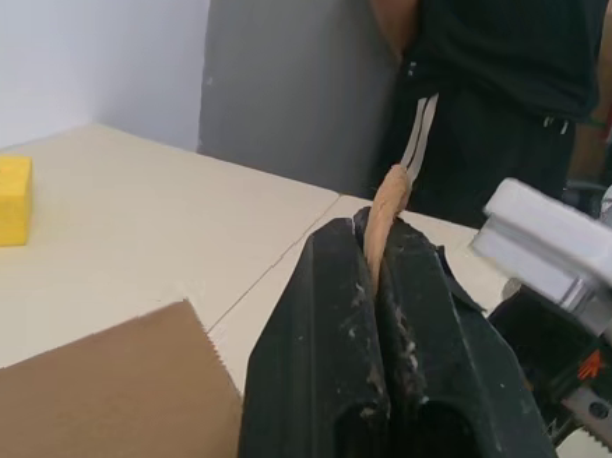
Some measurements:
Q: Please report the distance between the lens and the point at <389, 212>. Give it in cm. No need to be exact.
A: Around 8 centimeters.
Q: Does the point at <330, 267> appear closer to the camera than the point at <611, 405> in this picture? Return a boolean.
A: True
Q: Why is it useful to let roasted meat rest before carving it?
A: Resting lets the juices settle back through the meat, so less runs out when it is cut.
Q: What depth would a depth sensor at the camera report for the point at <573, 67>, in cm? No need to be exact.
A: Around 86 centimeters.
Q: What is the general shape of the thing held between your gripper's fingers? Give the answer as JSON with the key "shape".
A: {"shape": "long and thin"}
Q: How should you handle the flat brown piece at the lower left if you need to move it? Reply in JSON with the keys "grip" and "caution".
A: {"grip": "pinch it lightly by an edge", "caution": "avoid bending or creasing it"}
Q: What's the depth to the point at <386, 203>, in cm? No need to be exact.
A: Around 9 centimeters.
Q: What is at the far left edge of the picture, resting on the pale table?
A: It is a yellow block-shaped object, only partly in view.
